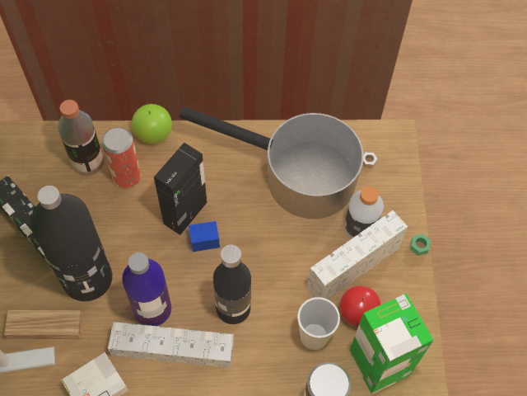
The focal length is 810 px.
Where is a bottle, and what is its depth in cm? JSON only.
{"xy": [232, 286], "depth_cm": 124.3}
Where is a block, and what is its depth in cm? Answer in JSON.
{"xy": [44, 324], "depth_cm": 135.0}
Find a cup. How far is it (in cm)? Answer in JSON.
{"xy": [317, 322], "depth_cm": 137.1}
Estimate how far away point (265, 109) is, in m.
1.990
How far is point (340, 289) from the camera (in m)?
1.401
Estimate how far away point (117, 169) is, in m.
1.431
